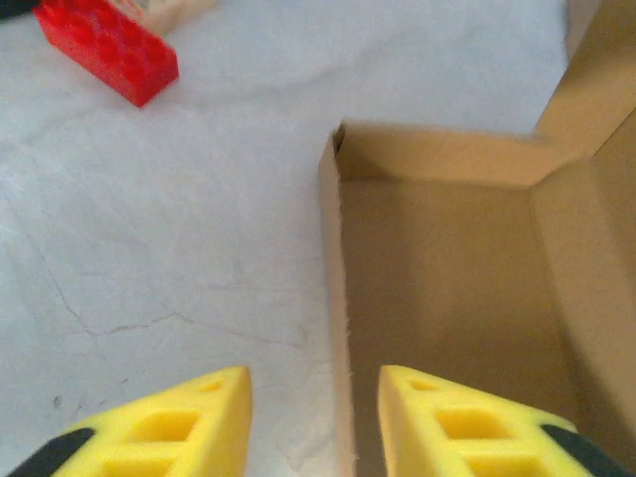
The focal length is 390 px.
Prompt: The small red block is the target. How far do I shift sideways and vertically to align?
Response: To center the small red block on the tool axis, the gripper moves 4.4 in to the left and 3.2 in up.

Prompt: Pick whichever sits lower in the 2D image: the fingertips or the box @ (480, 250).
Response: In the 2D image, the fingertips appear lower than the box @ (480, 250).

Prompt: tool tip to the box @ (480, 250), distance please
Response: The box @ (480, 250) sits 6.6 in from the gripper's fingertips.

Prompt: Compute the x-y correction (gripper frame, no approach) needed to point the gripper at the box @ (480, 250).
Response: The sideways and vertical offset from the gripper's axis to the box @ (480, 250) is 3.8 in to the right and 1.3 in down.

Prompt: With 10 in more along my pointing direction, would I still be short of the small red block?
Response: no

